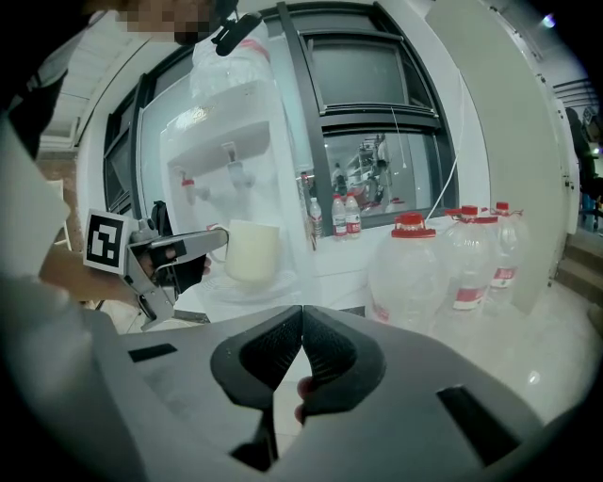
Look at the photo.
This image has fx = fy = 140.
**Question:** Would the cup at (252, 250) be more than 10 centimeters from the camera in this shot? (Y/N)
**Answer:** Y

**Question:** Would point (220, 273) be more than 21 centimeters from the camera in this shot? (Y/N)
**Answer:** Y

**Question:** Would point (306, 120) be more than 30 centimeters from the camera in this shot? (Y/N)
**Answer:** Y

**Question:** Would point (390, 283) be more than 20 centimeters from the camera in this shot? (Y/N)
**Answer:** Y

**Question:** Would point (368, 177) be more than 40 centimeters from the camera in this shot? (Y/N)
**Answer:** Y

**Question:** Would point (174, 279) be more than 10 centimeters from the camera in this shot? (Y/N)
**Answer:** Y

